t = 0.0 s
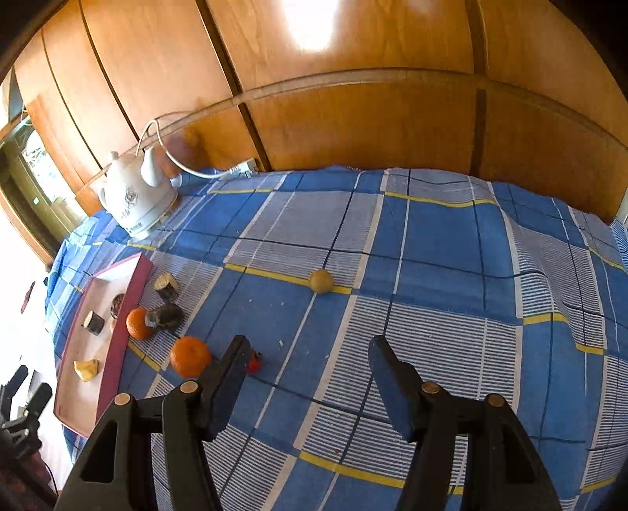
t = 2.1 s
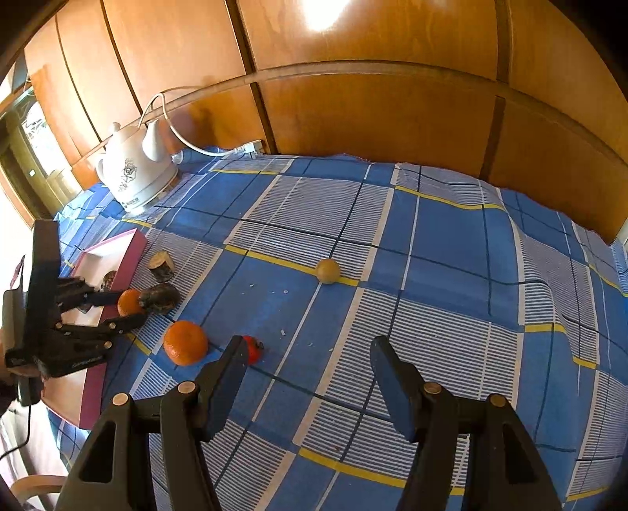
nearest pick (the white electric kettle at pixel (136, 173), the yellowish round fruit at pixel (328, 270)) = the yellowish round fruit
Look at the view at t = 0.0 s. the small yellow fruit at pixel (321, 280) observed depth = 231 mm
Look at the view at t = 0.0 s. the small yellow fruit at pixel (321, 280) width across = 25 mm
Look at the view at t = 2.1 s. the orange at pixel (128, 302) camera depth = 217 mm
